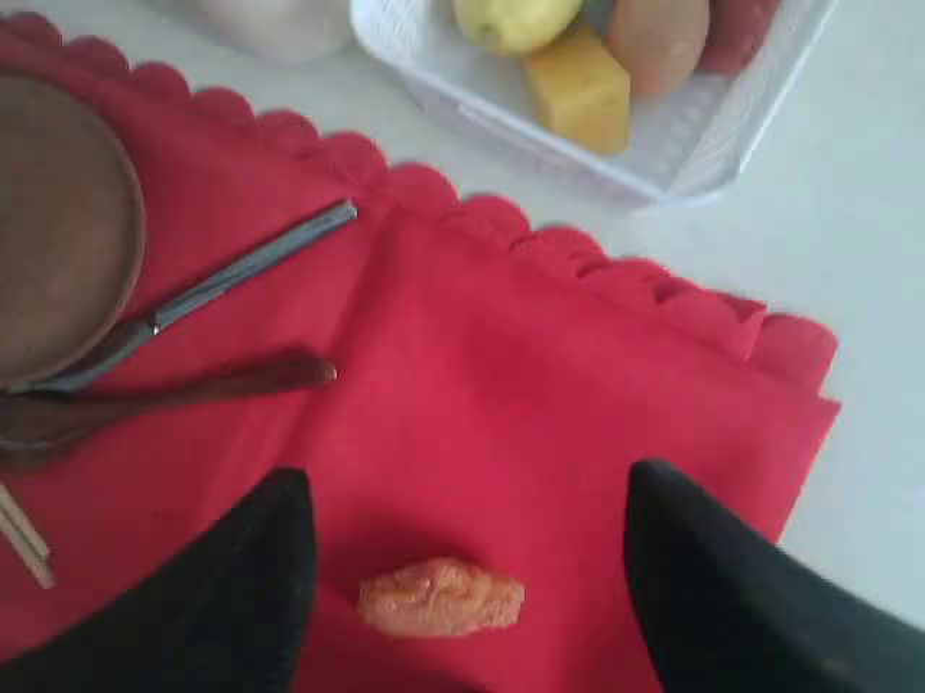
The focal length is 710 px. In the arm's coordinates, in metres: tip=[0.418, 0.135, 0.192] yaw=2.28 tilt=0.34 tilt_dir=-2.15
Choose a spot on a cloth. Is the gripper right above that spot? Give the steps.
Cloth: pixel (508, 376)
Going straight down, the gripper lands at: (499, 380)
Error right in the image ≈ 0.003 m
Error up in the image ≈ 0.002 m
Image right, in the arm's axes = (cos(yaw), sin(yaw)) = (cos(2.28), sin(2.28)) = (-0.651, 0.759)
Image up, in the arm's axes = (-sin(yaw), cos(yaw)) = (-0.759, -0.651)
Move = error right × image right + error up × image up = 0.003 × (-0.651, 0.759) + 0.002 × (-0.759, -0.651) = (-0.003, 0.001) m
Goal = tip + move = (0.418, 0.135) + (-0.003, 0.001) = (0.415, 0.136) m
Distance to move = √((-0.003)² + 0.001²) = 0.003 m
Lined up (within 0.02 m)? 0.003 < 0.02, so yes
